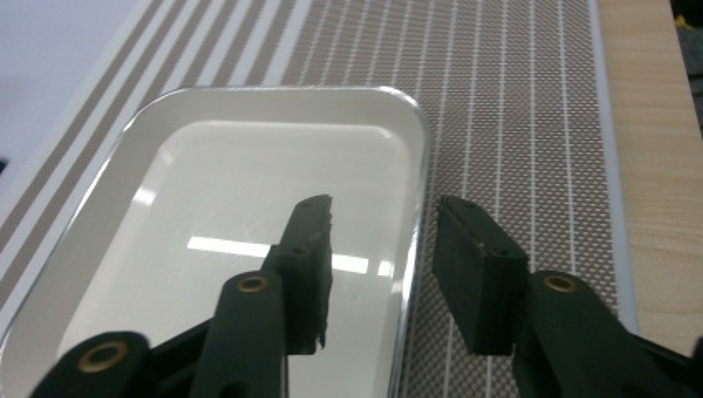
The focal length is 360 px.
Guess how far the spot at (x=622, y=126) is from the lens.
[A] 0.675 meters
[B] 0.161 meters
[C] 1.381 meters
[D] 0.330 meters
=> B
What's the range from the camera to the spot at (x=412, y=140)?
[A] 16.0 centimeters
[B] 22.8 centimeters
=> A
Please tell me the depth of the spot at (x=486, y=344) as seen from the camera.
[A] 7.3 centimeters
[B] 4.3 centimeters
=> A
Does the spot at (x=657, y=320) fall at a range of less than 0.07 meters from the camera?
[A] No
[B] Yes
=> A
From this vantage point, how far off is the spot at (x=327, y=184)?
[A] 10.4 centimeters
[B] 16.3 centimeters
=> B
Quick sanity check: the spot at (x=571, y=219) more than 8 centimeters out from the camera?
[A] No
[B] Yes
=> B
